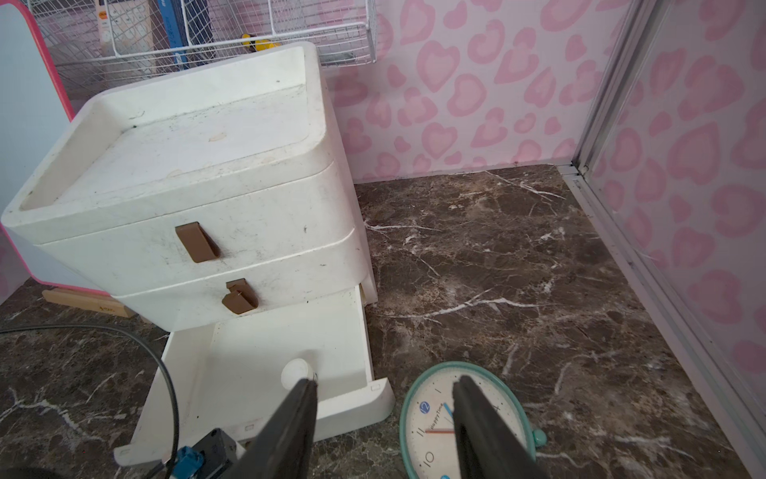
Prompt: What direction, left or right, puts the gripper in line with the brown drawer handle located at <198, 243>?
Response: Left

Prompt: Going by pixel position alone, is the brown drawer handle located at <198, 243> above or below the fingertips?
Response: Above

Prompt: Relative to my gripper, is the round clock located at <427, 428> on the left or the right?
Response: Right

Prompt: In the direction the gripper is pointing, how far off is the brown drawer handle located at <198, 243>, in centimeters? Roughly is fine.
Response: Around 14 cm

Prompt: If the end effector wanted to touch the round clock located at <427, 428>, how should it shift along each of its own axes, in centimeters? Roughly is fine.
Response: Right by 5 cm / down by 19 cm / forward by 10 cm

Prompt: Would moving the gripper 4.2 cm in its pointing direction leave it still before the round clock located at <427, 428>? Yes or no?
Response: Yes

